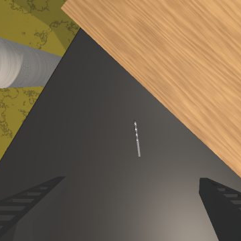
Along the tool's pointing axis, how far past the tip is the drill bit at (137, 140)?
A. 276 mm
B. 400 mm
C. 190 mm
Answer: C.
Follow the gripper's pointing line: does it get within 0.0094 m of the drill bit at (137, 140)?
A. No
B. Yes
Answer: A.
